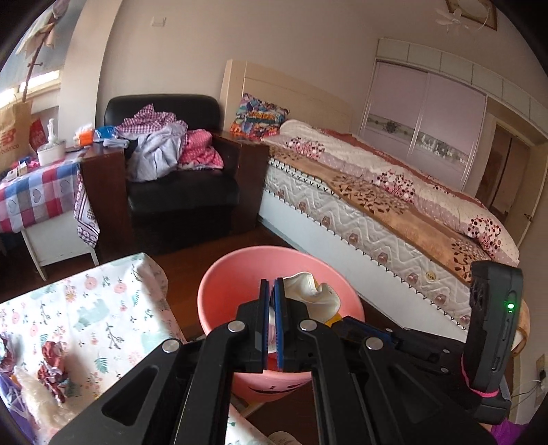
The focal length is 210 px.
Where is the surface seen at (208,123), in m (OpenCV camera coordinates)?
(-0.437, -0.746, 1.256)

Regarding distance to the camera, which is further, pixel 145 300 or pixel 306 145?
pixel 306 145

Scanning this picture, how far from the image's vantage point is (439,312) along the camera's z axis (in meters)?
0.602

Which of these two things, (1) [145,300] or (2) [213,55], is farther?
(2) [213,55]

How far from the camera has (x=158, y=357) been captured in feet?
0.191

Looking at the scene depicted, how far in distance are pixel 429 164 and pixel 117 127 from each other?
325.0 centimetres

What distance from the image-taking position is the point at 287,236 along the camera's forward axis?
117.5 cm

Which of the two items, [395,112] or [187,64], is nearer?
[187,64]

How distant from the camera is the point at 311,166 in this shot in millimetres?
1032

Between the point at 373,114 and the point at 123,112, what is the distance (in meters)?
3.109

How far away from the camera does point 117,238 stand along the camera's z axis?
734 mm

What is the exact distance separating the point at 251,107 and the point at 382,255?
1302 mm

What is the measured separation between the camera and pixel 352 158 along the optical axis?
1080mm

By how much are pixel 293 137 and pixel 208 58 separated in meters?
0.908

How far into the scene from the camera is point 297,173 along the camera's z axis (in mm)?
1002

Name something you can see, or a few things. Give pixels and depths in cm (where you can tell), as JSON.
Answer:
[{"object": "crumpled snack wrapper", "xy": [308, 291], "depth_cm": 13.3}, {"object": "checked-cloth table", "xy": [34, 195]}, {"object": "pink bin", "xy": [233, 274], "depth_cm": 32.1}, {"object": "bed", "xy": [393, 191], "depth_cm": 90.8}, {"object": "black armchair", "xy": [178, 175], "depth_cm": 91.8}, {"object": "floral-cloth table", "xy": [85, 308]}]

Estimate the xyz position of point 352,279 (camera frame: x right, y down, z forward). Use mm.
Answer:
(370, 216, 912)

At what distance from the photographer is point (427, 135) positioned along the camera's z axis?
2034 mm
